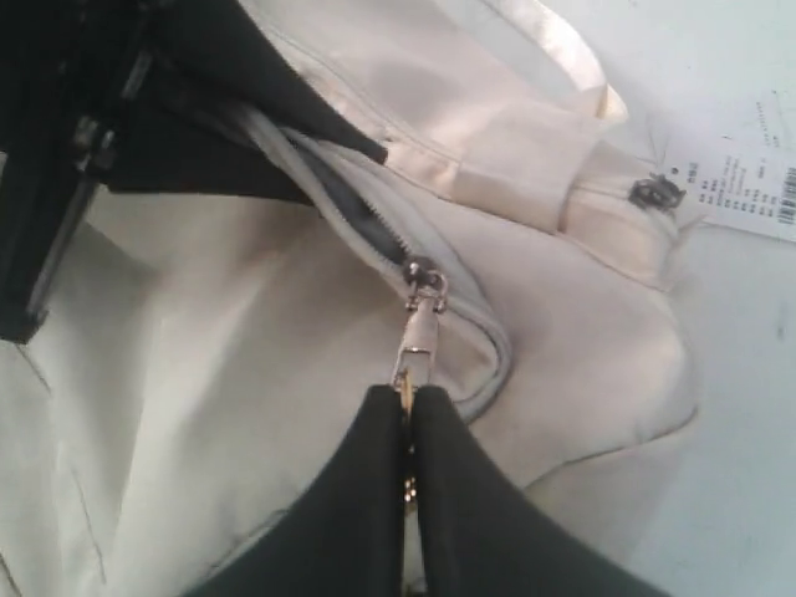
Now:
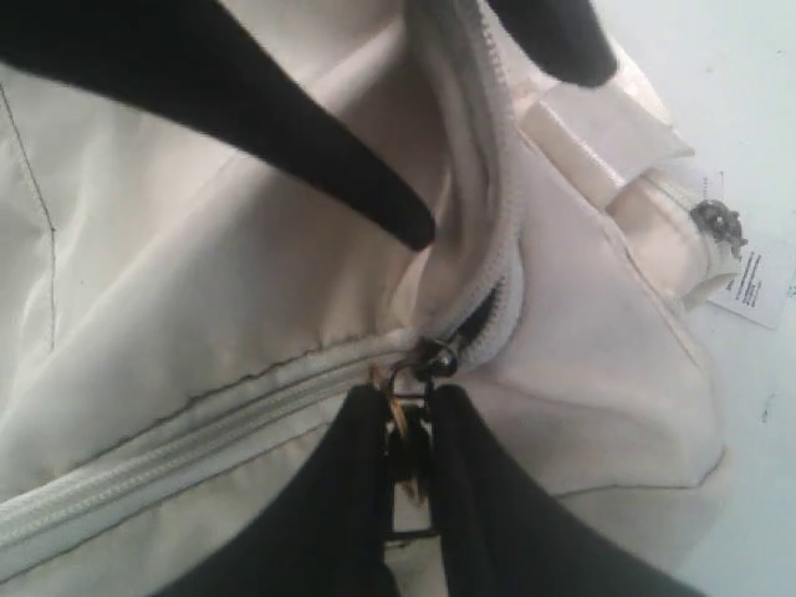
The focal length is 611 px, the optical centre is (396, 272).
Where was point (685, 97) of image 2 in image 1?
[611, 36]
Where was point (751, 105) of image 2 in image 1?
[681, 18]
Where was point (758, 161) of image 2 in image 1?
[704, 74]
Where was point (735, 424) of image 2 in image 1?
[755, 348]
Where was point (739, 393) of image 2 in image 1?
[750, 317]
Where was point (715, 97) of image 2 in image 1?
[641, 24]
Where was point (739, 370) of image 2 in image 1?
[743, 293]
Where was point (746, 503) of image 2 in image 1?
[787, 421]
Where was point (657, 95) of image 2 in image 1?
[581, 44]
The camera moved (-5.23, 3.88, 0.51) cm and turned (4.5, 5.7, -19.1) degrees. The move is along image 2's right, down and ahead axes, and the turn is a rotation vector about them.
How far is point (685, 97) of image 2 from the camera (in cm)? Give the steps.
Match in image 1: (611, 36)
Lens distortion: small
Without the rotation = (611, 36) rotated by (-4.5, -5.7, 19.1) degrees = (595, 164)
Shift in x = 595 − 685 = -90 px
Pixels from centre = 595 − 396 = 199 px
Depth = (focal length × move right − pixels from centre × move ahead) ÷ shift = (611 × (-5.23) − 199 × 0.51) ÷ (-90) = (-3195.53 − 101.49) ÷ (-90) = -3297.02 ÷ (-90) = 36.6 cm
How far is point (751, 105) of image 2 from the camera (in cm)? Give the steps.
Match in image 1: (681, 18)
Lens distortion: small
Without the rotation = (681, 18) rotated by (-4.5, -5.7, 19.1) degrees = (660, 171)
Shift in x = 660 − 751 = -91 px
Pixels from centre = 660 − 396 = 264 px
Depth = (focal length × move right − pixels from centre × move ahead) ÷ shift = (611 × (-5.23) − 264 × 0.51) ÷ (-91) = (-3195.53 − 134.64) ÷ (-91) = -3330.17 ÷ (-91) = 36.6 cm
